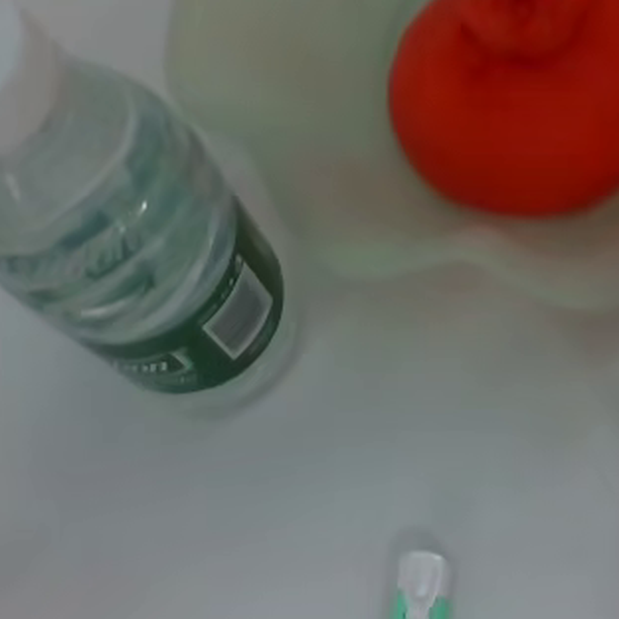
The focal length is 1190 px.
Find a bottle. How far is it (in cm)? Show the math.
Location: (93, 206)
Edges: (0, 283), (171, 113)
Size in the image = sqrt((171 - 0)**2 + (283 - 113)**2) = 241 px
Real size ~ 5.4 cm
Distance from the camera = focal length * real size / size in the image = 1190 * 5.4 / 241 = 26.7 cm
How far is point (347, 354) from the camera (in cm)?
36.9
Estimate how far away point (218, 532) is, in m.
0.358
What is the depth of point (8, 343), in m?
0.390
